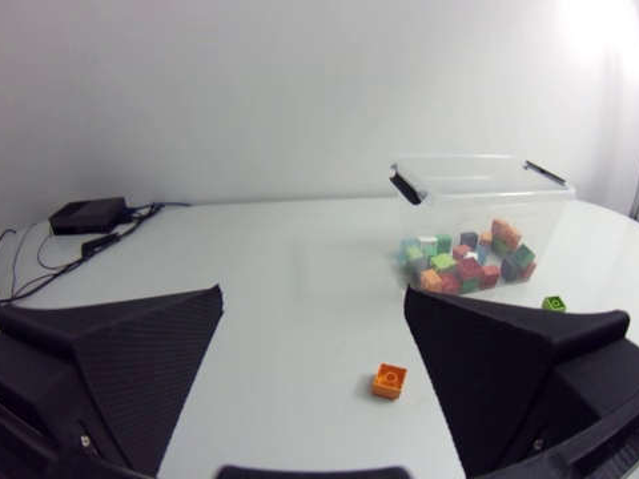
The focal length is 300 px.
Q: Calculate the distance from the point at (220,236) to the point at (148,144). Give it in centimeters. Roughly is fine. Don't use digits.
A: thirty-five centimetres
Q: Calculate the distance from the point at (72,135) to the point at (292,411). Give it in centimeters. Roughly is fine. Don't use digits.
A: ninety-four centimetres
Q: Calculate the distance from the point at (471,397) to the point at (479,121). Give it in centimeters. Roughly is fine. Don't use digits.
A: eighty-one centimetres
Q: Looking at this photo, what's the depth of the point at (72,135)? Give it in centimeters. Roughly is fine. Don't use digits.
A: sixty-five centimetres
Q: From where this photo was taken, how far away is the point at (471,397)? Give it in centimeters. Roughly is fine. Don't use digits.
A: seven centimetres
